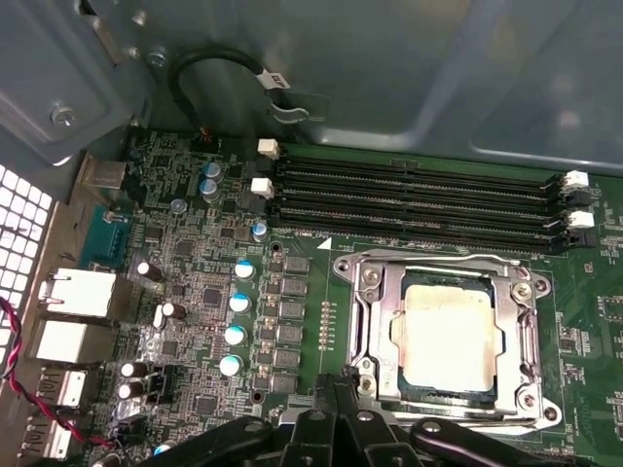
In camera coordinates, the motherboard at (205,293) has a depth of 0.176 metres.
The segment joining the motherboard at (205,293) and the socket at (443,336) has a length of 0.107 metres.
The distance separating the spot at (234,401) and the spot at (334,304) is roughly 0.060 metres.
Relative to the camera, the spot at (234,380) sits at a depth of 0.166 metres.
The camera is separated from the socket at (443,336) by 0.167 metres.
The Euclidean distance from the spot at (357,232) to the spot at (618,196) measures 0.140 metres.
